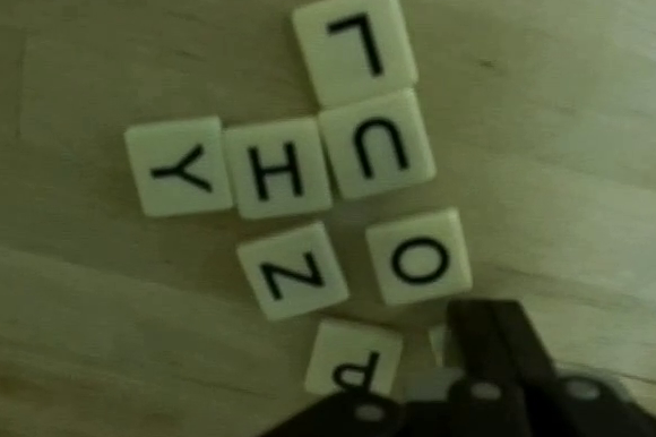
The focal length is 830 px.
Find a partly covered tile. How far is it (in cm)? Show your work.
Pixel: (355, 354)
Edges: (311, 353), (397, 371)
Size in the image = √((397 − 311)² + (371 − 353)²) = 88 px
True size ≈ 1.9 cm
Depth = focal length × true size / size in the image = 830 × 1.9 / 88 = 17.9 cm
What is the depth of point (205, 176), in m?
0.161
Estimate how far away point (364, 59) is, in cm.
14.8
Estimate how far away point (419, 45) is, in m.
0.151
